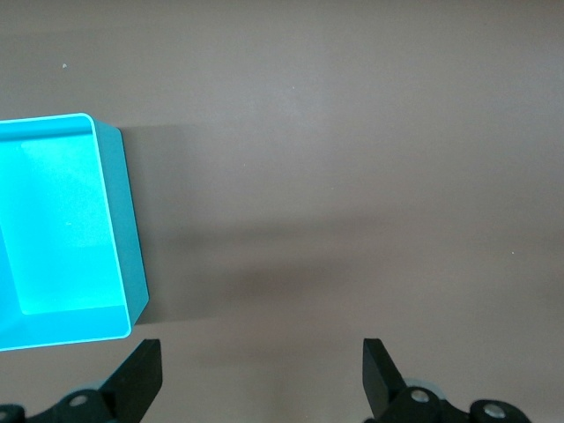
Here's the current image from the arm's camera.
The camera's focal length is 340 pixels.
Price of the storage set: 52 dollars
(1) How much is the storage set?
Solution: 52 dollars
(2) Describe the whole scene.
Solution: A bright blue, empty open bin is partly in view at the left on a smooth grey-brown surface. Two black gripper fingers show at the bottom of the picture. The rest of the surface is mostly bare, with soft shadows across it.
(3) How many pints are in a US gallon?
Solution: There are 8 pints in a US gallon.
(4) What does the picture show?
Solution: An open, empty bin sits on a plain grey surface, with two black gripper fingers reaching in from the bottom edge.
(5) Estimate the distance between the camera and the teal bin at pixel 123,229. Report lengths in cm. No need to be exact.
Solution: Roughly 51 cm
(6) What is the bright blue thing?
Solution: It is an open, empty bin.
